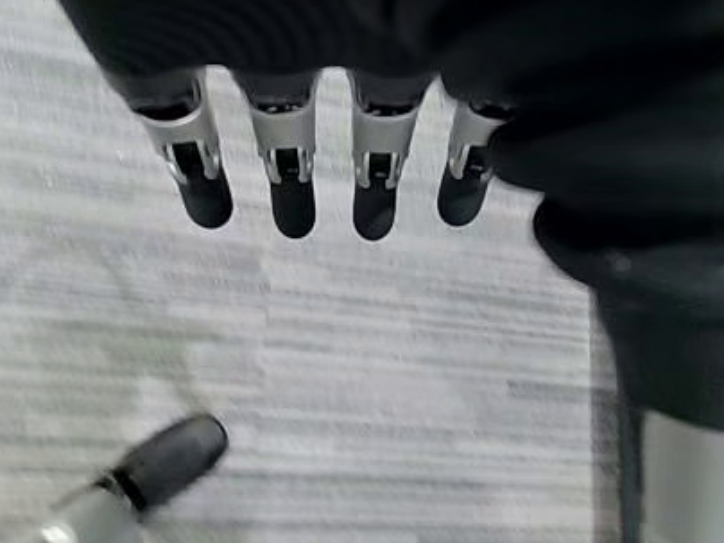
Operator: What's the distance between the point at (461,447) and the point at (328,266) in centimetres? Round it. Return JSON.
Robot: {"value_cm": 27}
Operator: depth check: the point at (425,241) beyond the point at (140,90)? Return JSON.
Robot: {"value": true}
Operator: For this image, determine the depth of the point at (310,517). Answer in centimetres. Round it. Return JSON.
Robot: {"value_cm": 60}
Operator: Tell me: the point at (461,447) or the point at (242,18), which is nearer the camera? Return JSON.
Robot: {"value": "point at (242,18)"}
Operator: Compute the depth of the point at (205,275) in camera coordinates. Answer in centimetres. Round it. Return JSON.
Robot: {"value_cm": 65}
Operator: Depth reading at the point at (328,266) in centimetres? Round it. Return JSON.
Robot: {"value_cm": 68}
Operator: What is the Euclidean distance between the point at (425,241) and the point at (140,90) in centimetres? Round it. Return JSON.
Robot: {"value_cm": 63}
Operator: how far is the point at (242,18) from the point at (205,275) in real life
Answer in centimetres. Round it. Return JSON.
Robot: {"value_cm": 59}
